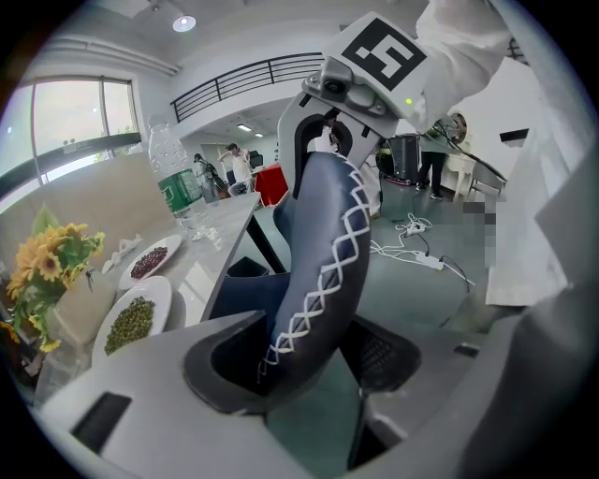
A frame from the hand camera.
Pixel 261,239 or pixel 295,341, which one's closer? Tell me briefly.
Depth-wise, of pixel 295,341 and pixel 261,239, the nearer is pixel 295,341.
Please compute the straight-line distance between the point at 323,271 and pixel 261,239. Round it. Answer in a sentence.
Measured in 3D, the distance from the point at 323,271 to pixel 261,239 is 42 cm.
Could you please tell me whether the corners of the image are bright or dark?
The corners of the image are dark.
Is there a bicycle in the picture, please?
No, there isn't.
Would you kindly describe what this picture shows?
A gripper is by a dark blue padded object with white criss-cross stitching, beside a table with two plates of small beans, a plastic bottle and yellow flowers, in a large room with people in the background.
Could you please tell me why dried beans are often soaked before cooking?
Soaking softens dried beans so they cook faster and more evenly.
